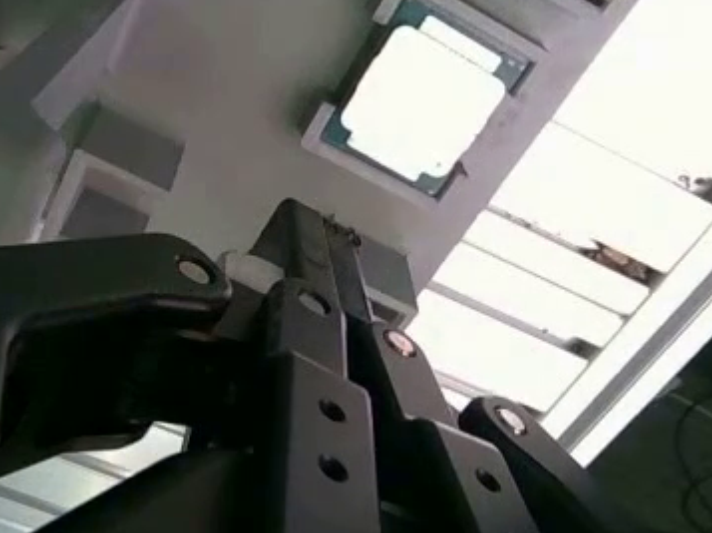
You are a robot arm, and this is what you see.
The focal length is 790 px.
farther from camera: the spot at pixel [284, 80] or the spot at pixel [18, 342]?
spot at pixel [284, 80]
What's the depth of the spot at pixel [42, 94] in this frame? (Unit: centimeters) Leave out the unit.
16
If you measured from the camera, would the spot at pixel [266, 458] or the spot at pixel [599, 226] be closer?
spot at pixel [266, 458]
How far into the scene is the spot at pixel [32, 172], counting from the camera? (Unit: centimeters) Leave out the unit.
14
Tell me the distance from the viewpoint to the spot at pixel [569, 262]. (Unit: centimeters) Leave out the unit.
32
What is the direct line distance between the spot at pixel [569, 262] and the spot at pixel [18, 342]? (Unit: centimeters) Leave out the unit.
27
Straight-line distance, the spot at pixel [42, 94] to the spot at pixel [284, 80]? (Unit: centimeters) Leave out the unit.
12
